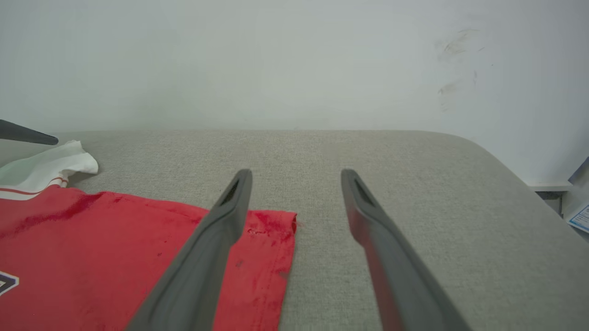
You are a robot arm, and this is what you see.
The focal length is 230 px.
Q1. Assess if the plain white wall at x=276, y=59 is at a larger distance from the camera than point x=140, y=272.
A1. yes

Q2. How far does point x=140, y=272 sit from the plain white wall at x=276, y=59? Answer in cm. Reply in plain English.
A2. About 44.8 centimeters apart.

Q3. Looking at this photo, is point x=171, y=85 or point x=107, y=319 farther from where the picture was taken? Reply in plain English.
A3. Looks like point x=171, y=85.

